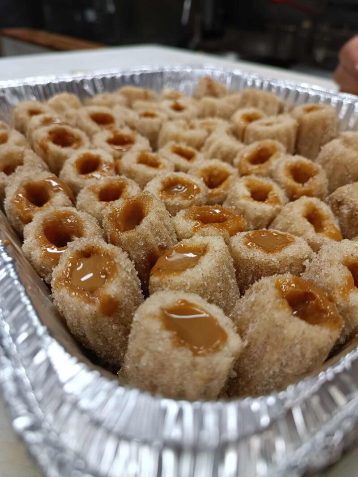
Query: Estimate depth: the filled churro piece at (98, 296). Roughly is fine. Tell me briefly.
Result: The camera is 0.15 metres from the filled churro piece at (98, 296).
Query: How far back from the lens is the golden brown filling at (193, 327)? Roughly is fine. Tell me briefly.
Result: I'd say 0.14 metres.
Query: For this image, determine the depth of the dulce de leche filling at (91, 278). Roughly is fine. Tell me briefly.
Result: 0.15 metres, roughly.
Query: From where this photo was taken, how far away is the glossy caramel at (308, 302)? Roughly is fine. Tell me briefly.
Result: Around 0.15 metres.
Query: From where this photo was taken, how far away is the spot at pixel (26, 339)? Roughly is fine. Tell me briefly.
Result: Somewhere near 0.14 metres.
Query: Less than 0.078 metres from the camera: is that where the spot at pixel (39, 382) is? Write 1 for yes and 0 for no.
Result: 0
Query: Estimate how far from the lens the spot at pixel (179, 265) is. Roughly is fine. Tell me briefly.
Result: About 0.16 metres.
